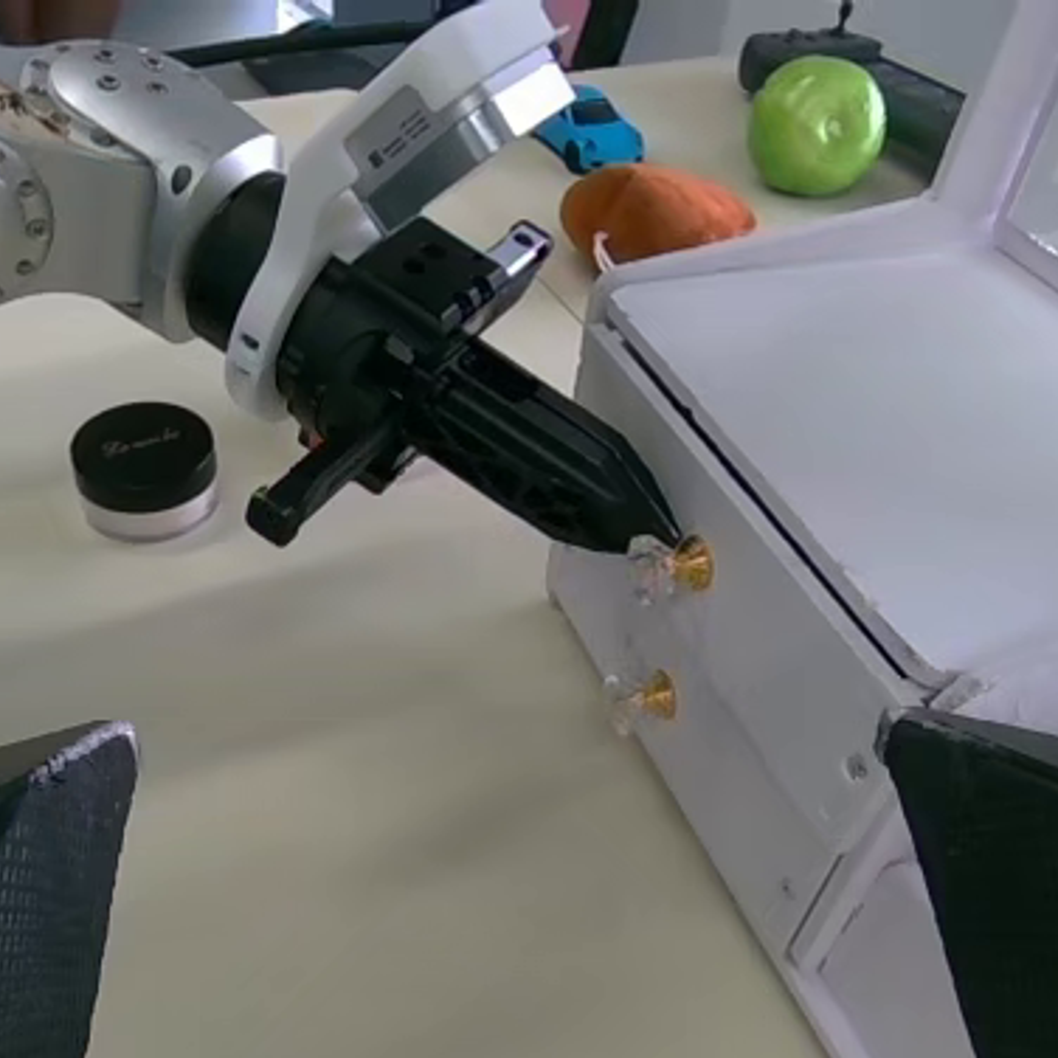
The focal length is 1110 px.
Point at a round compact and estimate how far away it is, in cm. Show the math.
Position in the image: (144, 465)
Endpoints: (76, 483), (214, 460)
Apparent size = √((214 - 76)² + (483 - 460)²) = 140 px
Real size ≈ 5.0 cm
Depth = focal length × real size / apparent size = 1110 × 5.0 / 140 = 39.6 cm
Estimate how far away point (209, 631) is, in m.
0.375
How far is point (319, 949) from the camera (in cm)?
29.3
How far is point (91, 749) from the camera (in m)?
0.092
